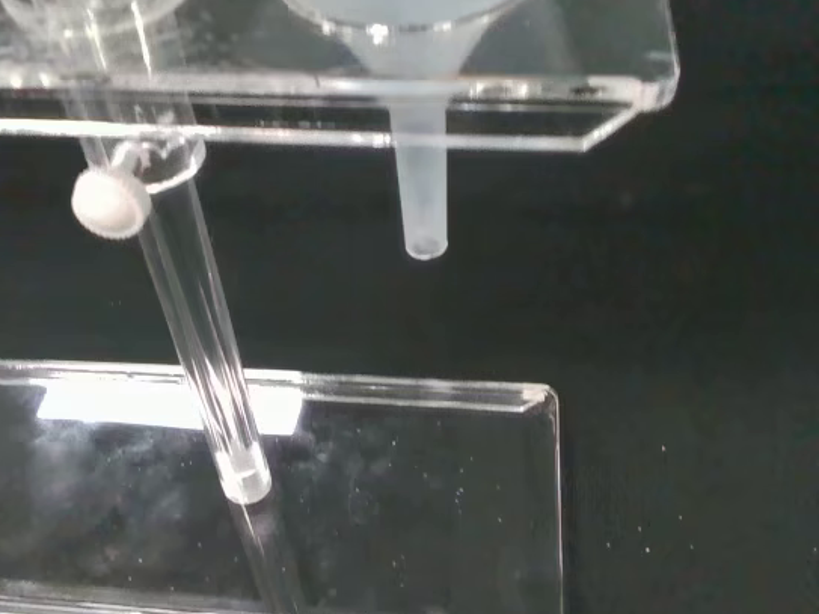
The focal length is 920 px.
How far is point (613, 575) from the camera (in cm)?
27.1
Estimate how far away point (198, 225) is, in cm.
20.7
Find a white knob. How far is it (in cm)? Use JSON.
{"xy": [110, 201], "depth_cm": 16.7}
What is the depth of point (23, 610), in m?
0.28
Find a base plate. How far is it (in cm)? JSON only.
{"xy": [29, 492], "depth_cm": 30.6}
